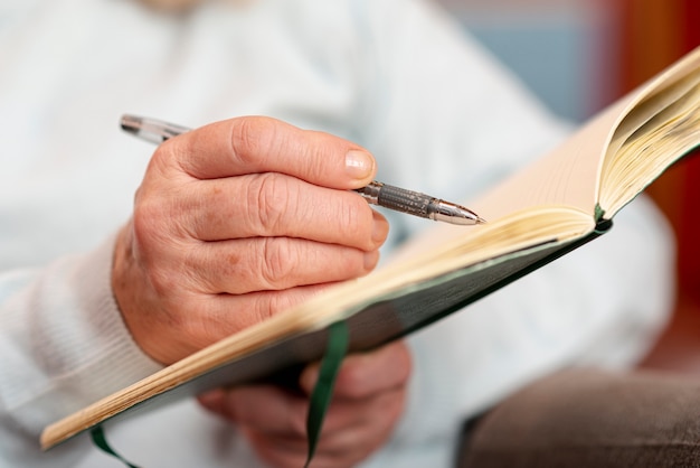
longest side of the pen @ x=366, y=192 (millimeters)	130
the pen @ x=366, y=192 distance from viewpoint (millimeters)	402
